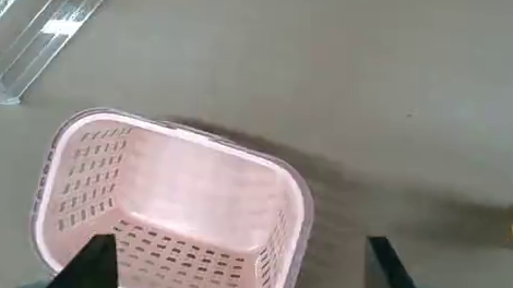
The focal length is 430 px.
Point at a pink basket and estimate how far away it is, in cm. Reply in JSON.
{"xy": [210, 216], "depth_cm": 62.3}
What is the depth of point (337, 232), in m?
0.625
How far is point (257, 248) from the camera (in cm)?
60.9
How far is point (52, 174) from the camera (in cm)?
46.1
